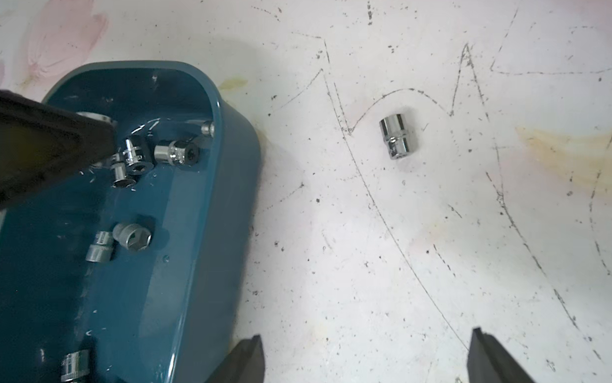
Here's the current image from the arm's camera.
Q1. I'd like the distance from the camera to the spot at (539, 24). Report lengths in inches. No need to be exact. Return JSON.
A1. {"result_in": 8}

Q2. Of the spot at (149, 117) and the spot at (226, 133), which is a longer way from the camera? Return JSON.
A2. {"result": "spot at (149, 117)"}

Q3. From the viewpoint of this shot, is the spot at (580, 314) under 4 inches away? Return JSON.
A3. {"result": false}

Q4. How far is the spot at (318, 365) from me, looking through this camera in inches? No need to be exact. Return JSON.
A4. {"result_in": 9}

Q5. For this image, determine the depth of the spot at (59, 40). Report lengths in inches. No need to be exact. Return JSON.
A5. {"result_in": 16}

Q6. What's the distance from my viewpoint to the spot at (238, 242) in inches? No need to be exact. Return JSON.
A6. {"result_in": 9}

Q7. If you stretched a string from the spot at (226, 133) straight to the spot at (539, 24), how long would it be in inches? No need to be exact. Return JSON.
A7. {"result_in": 8}

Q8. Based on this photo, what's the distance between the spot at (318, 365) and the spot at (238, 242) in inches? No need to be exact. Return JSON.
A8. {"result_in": 4}

